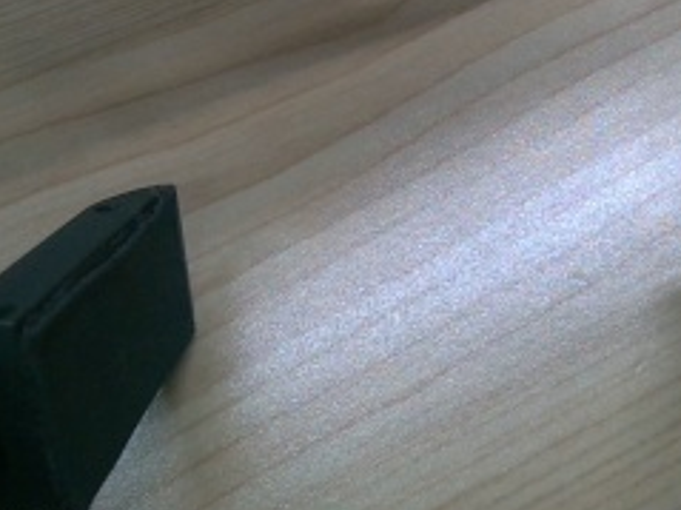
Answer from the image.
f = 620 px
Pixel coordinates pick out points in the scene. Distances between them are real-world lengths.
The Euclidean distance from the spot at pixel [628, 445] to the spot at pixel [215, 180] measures 8 cm.
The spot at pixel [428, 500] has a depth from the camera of 9 cm.
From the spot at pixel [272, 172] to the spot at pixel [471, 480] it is 6 cm.
